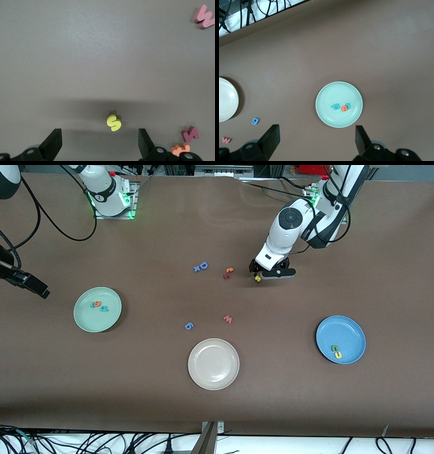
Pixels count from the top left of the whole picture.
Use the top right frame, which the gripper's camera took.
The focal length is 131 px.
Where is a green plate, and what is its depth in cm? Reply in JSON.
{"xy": [329, 95], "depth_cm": 56.7}
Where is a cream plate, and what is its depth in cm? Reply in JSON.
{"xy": [225, 99], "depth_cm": 57.5}
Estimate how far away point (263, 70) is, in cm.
57.2
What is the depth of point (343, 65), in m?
0.565
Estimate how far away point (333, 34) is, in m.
0.559
